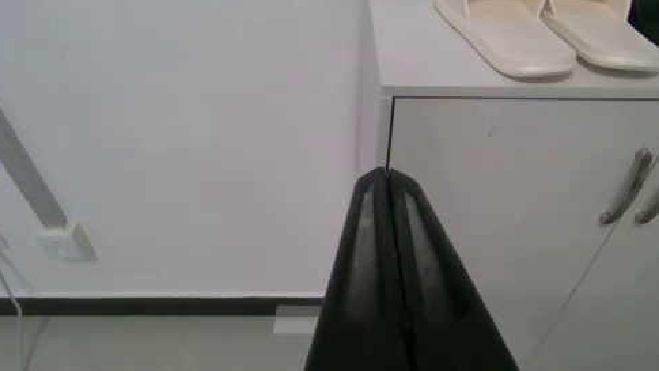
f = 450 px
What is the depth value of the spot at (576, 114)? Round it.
Close to 33 cm.
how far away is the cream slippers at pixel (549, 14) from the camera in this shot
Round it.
Roughly 37 cm.
